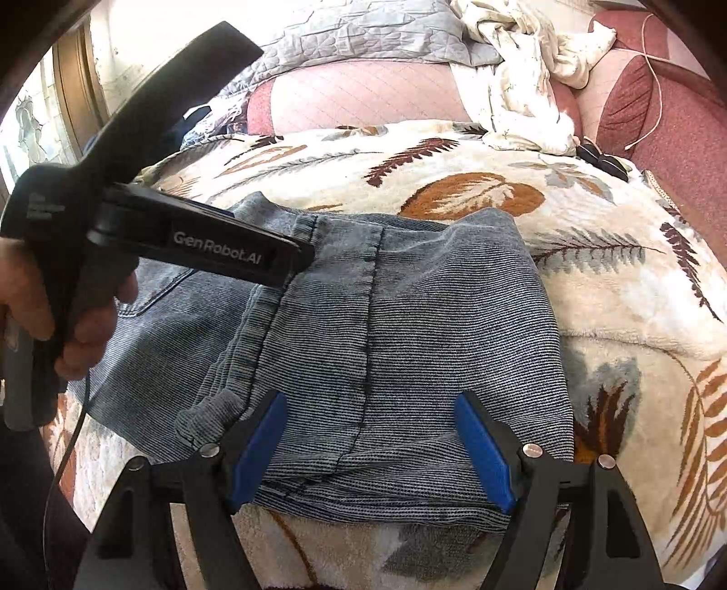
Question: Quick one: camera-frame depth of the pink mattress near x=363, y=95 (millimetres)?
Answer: 447 millimetres.

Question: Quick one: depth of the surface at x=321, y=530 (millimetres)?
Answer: 92 millimetres.

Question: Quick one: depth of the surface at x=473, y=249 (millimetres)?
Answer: 146 millimetres.

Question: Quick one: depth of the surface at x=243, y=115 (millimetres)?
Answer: 532 millimetres.

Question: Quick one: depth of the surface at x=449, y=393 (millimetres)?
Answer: 115 millimetres.

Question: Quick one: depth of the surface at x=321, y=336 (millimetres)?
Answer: 134 millimetres.

